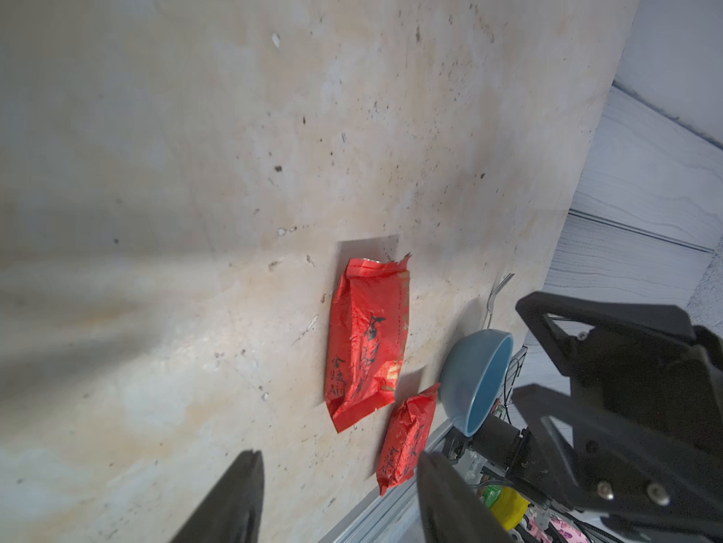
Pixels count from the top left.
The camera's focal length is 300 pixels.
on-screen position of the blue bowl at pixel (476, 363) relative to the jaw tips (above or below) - Above.
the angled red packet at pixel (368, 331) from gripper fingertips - 79 millimeters.
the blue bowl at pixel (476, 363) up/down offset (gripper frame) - 114 millimeters down.
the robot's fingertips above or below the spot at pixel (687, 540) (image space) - Above.
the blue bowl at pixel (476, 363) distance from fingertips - 258 millimeters.
